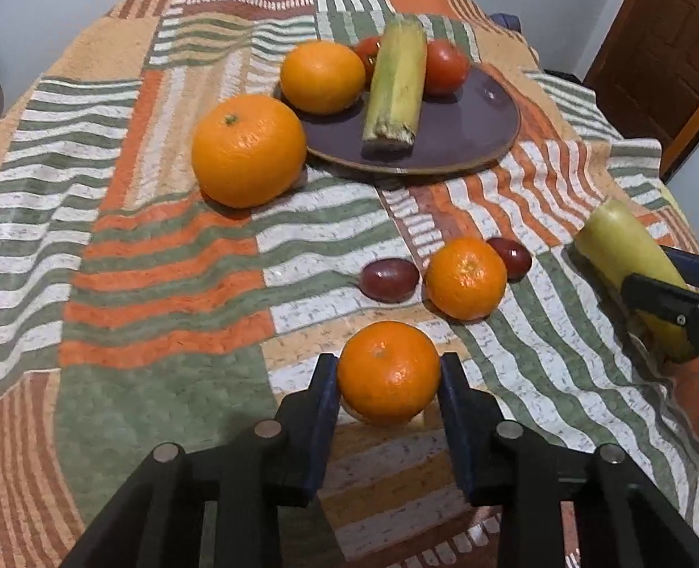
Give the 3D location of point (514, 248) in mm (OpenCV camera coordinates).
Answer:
(81, -18, 159)

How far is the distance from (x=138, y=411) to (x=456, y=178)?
213 millimetres

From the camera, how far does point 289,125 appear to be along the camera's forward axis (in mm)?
170

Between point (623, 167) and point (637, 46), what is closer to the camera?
point (623, 167)

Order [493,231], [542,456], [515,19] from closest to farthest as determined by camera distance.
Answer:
1. [542,456]
2. [493,231]
3. [515,19]

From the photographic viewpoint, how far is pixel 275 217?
184mm

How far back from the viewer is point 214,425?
122mm

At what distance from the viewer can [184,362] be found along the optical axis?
138 millimetres

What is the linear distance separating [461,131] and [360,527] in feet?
0.818

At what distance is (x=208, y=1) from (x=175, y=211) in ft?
1.081

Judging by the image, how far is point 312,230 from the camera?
0.182 metres

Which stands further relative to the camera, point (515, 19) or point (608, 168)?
point (515, 19)

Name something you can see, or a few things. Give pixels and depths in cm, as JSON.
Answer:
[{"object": "small mandarin", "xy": [390, 371], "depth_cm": 9.7}, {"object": "striped tablecloth", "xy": [161, 261], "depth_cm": 17.3}, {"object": "dark plate", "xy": [464, 136], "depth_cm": 22.6}, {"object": "large orange", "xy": [249, 151], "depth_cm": 16.1}]

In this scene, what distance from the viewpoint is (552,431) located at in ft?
0.365

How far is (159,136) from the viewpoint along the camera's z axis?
230 millimetres

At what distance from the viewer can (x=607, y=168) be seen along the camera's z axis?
0.788 feet

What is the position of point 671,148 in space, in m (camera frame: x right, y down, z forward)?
(1.098, -0.474, 0.751)

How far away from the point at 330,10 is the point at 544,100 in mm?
289
